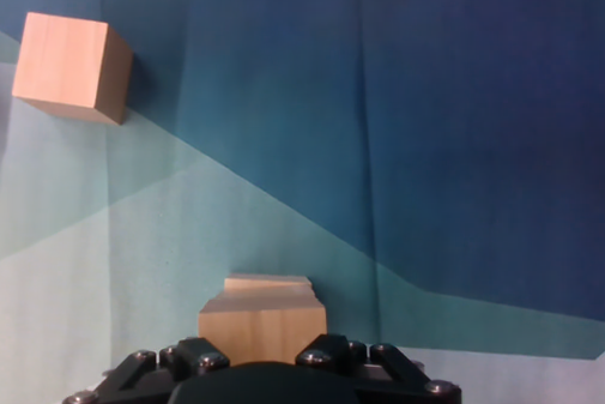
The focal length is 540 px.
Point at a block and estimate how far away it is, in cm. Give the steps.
Position in the image: (74, 56)
Edges: (18, 60), (128, 76)
Size in the image = sqrt((128 - 18)^2 + (76 - 60)^2) = 111 px
Actual size: about 7.8 cm
Distance from the camera = focal length * actual size / size in the image = 540 * 7.8 / 111 = 37.9 cm
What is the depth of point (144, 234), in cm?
42.3
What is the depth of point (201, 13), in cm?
43.7
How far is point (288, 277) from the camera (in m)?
0.407
